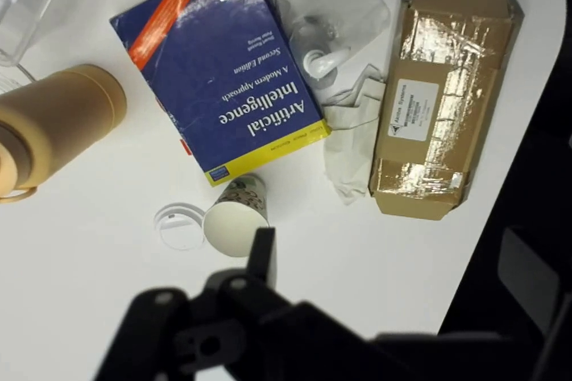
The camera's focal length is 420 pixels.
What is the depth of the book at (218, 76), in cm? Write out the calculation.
True size ≈ 18.1 cm
Edges: (159, 104), (287, 45)
Size in the image = √((287 − 159)² + (104 − 45)²) = 141 px
Distance from the camera = focal length × true size ÷ size in the image = 420 × 18.1 ÷ 141 = 53.9 cm
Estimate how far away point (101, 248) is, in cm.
69.5
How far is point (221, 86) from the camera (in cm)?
53.0
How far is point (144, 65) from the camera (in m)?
0.516
